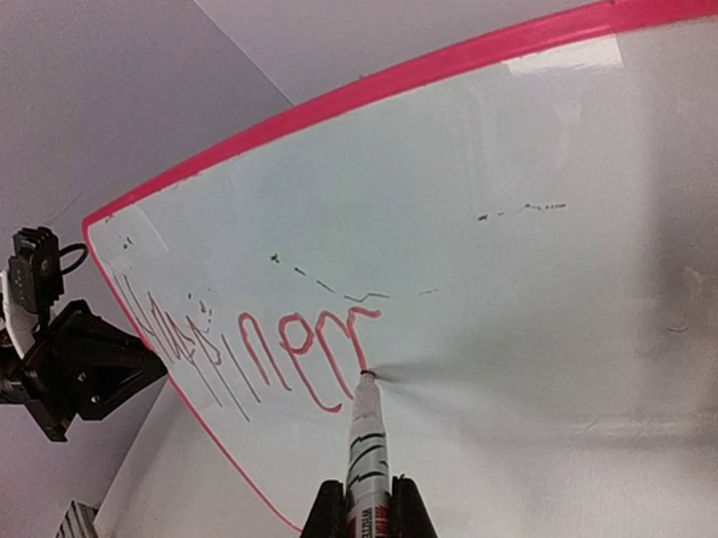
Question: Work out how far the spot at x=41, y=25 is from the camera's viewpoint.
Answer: around 443 millimeters

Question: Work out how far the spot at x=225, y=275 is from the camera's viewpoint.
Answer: around 167 millimeters

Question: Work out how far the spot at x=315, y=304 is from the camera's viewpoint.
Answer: around 143 millimeters

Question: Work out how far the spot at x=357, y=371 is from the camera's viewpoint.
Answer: around 150 millimeters

